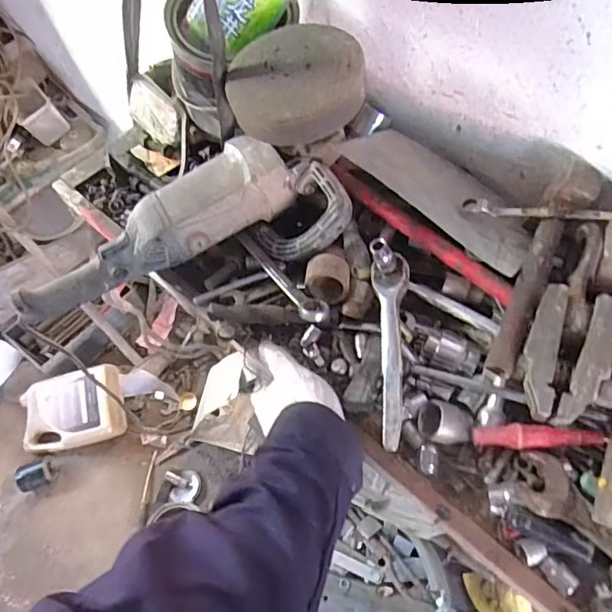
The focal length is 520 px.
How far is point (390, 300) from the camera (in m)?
0.499
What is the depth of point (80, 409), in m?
1.469
